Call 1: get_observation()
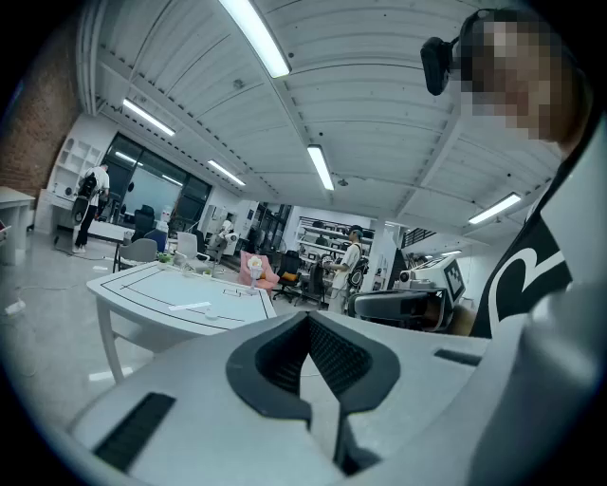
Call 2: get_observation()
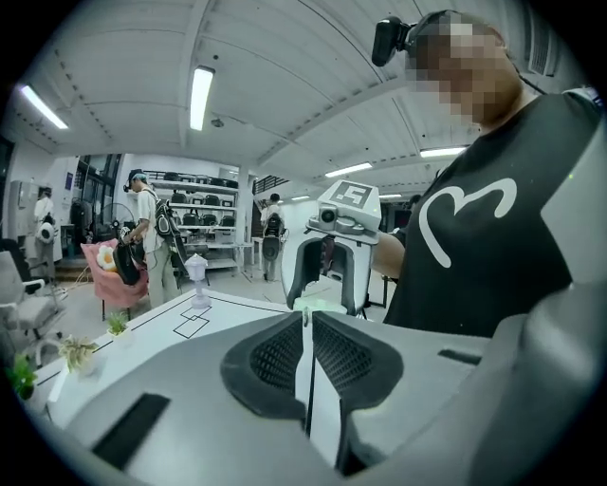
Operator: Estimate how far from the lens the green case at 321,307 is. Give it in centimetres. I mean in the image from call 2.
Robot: 12 cm
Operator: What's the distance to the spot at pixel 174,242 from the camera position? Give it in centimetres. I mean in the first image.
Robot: 208 cm
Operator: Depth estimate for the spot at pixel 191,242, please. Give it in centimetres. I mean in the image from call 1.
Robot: 225 cm
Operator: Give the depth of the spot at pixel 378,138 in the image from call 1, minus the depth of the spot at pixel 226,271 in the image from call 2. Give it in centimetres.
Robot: -154 cm
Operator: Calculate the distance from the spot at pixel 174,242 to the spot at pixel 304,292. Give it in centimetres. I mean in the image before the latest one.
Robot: 296 cm
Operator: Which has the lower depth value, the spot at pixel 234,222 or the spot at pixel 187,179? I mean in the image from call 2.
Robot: the spot at pixel 187,179
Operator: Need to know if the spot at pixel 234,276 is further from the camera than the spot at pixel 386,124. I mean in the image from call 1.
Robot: yes
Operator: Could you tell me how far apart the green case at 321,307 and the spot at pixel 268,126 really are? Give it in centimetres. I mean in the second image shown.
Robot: 305 cm
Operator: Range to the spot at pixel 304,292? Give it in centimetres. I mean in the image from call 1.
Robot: 337 cm
